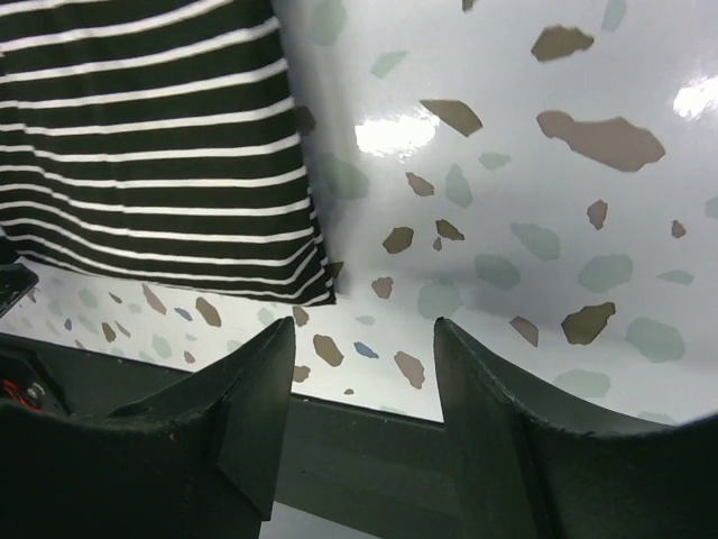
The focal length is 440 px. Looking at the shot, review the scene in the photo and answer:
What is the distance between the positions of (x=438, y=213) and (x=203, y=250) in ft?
0.294

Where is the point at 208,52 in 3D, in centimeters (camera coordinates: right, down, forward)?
(-4.6, -6.5, 12.7)

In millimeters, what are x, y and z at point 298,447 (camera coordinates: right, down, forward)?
(-41, 101, 259)

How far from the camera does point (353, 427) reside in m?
0.227

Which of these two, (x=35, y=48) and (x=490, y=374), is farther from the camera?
(x=35, y=48)

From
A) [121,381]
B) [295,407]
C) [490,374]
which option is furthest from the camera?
[121,381]

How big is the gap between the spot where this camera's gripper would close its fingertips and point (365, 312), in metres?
0.033

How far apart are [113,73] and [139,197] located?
4.4cm

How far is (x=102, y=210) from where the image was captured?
0.184 metres

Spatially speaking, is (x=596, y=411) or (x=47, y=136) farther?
(x=47, y=136)

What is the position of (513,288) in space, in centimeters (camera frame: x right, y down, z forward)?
(4.8, 0.4, 14.7)

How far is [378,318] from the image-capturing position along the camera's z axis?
0.594ft

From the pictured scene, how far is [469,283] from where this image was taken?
0.154 meters

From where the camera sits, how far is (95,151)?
16.9 cm

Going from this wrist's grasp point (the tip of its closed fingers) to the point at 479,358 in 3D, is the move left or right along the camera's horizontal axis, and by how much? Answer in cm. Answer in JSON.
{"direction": "right", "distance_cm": 2.8}

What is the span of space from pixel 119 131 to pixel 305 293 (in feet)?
0.294

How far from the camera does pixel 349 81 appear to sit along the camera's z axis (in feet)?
0.435

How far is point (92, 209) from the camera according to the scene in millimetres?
187

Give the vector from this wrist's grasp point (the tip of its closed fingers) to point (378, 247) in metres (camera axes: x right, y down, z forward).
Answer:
(0.005, -0.028, 0.012)

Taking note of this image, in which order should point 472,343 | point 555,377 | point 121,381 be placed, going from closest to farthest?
1. point 472,343
2. point 555,377
3. point 121,381

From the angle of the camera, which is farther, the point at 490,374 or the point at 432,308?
the point at 432,308

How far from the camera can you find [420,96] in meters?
0.126

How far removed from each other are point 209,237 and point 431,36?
0.102 metres

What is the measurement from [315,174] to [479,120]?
60 mm

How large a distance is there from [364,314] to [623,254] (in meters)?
0.097

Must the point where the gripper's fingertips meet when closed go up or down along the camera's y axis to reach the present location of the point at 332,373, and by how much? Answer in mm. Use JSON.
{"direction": "down", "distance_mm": 29}

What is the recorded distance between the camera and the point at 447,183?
137 millimetres
